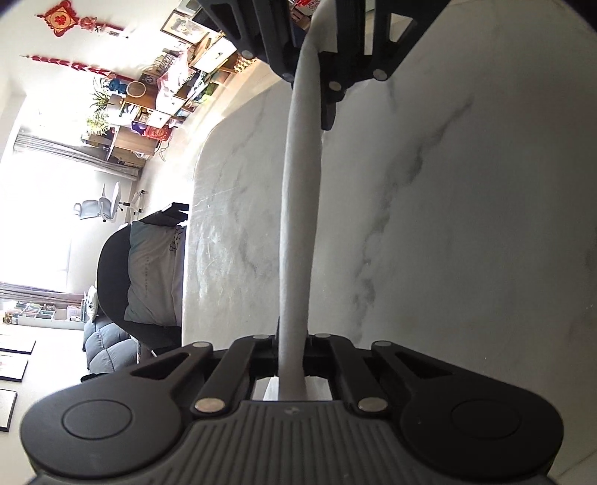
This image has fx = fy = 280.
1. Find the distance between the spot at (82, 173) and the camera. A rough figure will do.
3.5m or so.
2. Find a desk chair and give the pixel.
(105, 205)
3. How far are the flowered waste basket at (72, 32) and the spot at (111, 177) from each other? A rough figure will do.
There isn't a flowered waste basket in this view.
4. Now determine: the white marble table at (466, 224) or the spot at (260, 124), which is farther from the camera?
The spot at (260, 124) is the more distant one.
